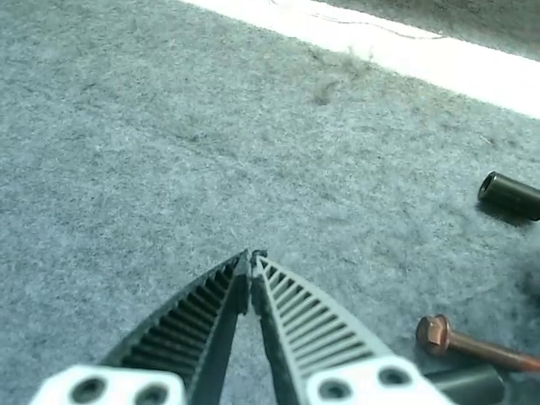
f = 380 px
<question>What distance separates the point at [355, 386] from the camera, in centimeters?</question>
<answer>Roughly 7.2 cm.</answer>
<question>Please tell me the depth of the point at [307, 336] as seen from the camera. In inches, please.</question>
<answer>That's 3.6 in.</answer>
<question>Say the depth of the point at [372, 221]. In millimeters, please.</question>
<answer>Looks like 224 mm.</answer>
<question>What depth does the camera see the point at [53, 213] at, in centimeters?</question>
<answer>It's 22.0 cm away.</answer>
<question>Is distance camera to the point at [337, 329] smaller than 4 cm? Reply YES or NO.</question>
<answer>NO.</answer>
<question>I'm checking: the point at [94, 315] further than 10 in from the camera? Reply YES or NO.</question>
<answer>NO.</answer>
